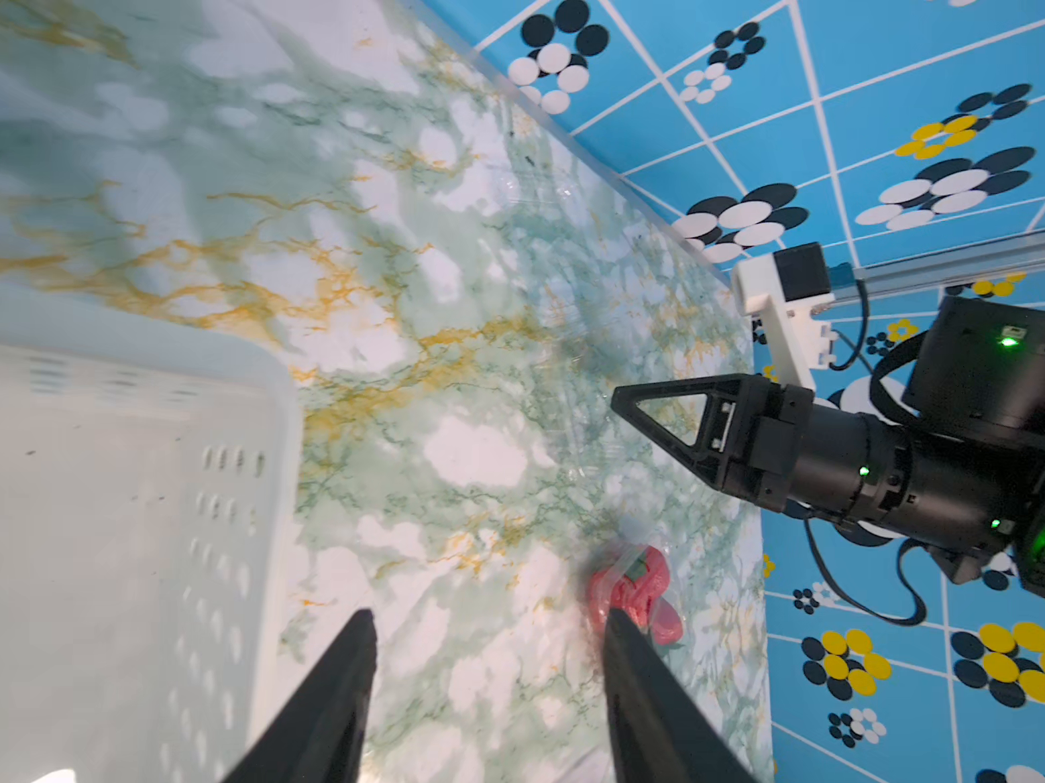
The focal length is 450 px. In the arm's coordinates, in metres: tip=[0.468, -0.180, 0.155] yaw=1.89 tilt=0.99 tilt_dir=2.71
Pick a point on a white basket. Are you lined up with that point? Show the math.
White basket: at (59, 464)
Spot straight below the gripper: (243, 552)
Error right in the image: about -0.062 m
Error up in the image: about 0.034 m
Image right, in the arm's axes = (cos(yaw), sin(yaw)) = (cos(1.89), sin(1.89)) = (-0.314, 0.949)
Image up, in the arm's axes = (-sin(yaw), cos(yaw)) = (-0.949, -0.314)
Move = error right * image right + error up * image up = -0.062 * (-0.314, 0.949) + 0.034 * (-0.949, -0.314) = (-0.013, -0.070) m
Target = tip + move = (0.468, -0.180) + (-0.013, -0.070) = (0.455, -0.250) m
Distance to move = sqrt((-0.013)^2 + (-0.070)^2) = 0.071 m
Lined up (within 0.02 m)? 0.071 >= 0.02, so no
